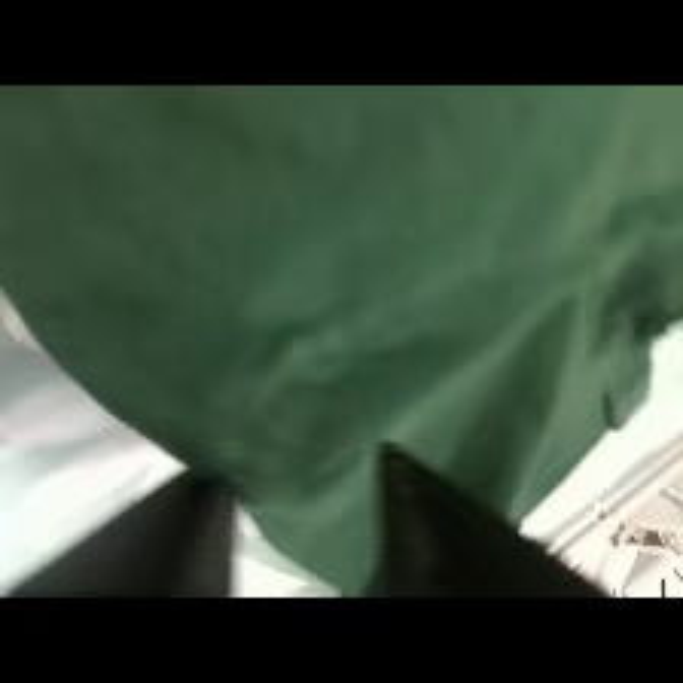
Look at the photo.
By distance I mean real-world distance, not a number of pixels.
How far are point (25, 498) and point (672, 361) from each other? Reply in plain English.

roughly 30.0 centimeters

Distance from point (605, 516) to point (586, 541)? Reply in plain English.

roughly 1.7 centimeters

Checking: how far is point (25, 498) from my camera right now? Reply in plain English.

Depth: 15.5 centimeters.

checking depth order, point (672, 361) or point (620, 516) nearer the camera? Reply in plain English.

Point (672, 361) is nearer the lens.

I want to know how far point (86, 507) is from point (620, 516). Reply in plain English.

roughly 33.5 centimeters

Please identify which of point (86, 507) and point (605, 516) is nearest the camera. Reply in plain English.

point (86, 507)

